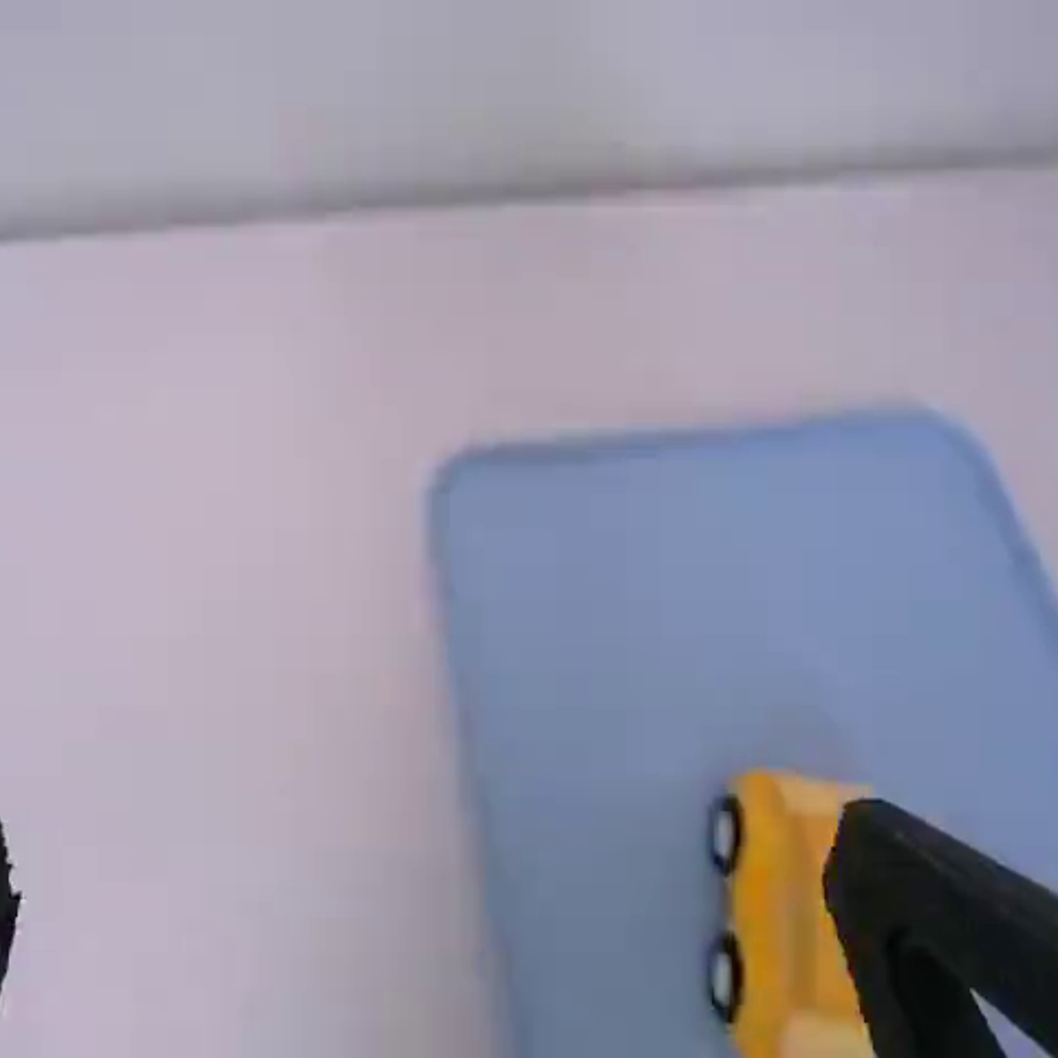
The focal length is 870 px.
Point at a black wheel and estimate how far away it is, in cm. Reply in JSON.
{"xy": [726, 821], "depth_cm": 32.3}
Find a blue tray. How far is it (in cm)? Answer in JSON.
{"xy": [682, 611], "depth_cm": 37.4}
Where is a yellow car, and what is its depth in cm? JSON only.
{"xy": [779, 979], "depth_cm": 27.4}
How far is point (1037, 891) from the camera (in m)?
0.07
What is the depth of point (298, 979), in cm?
30.8
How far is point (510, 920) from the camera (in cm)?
31.5
